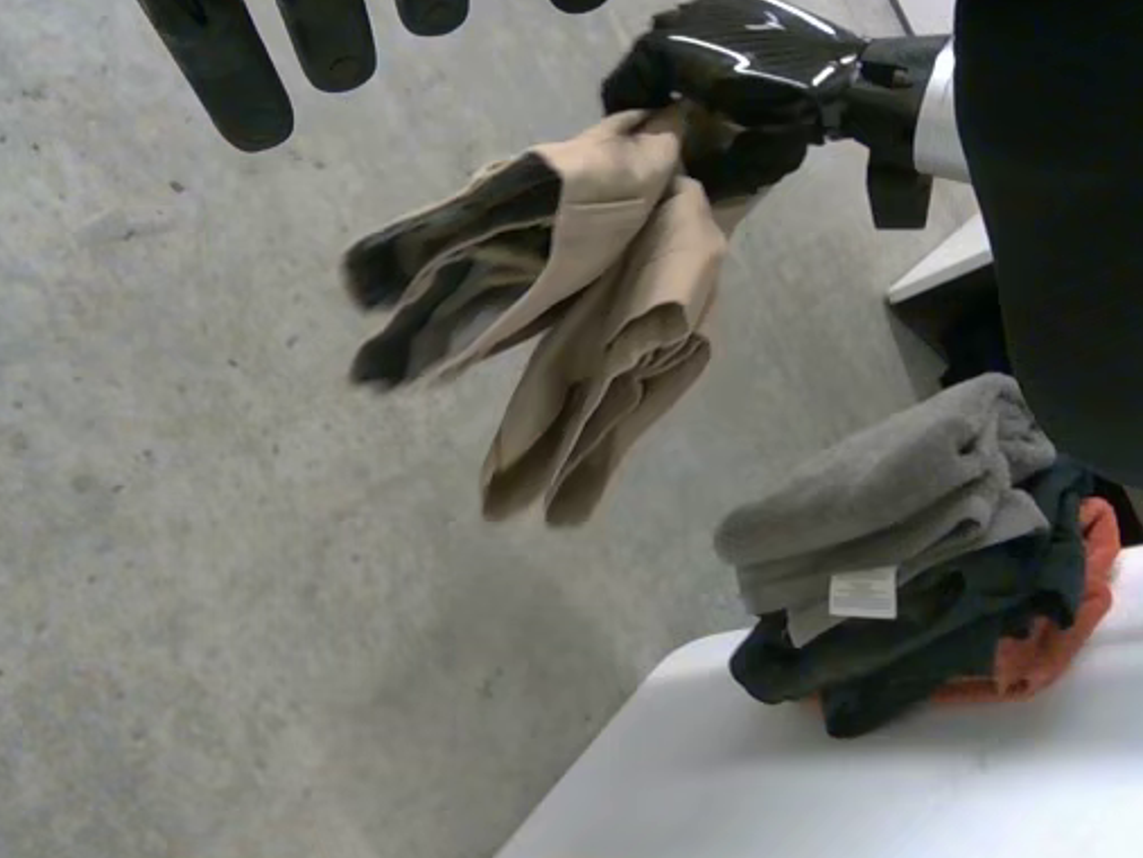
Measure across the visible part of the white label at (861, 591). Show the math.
Actual size: about 4.3 cm
Endpoints: (830, 591), (895, 591)
Size in pixels = 895 - 830 = 65 px
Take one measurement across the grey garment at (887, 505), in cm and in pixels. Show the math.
Actual size: about 10.3 cm
Endpoints: (855, 437), (918, 569)
Size in pixels = sqrt((918 - 855)^2 + (569 - 437)^2) = 146 px
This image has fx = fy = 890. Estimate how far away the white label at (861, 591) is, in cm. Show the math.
Depth = focal length * actual size / size in pixels = 890 * 4.3 / 65 = 58.9 cm
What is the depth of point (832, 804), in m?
0.549
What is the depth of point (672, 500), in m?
1.033
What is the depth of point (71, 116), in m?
0.667
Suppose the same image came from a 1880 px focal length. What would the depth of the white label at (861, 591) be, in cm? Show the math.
Depth = focal length * actual size / size in pixels = 1880 * 4.3 / 65 = 124.4 cm
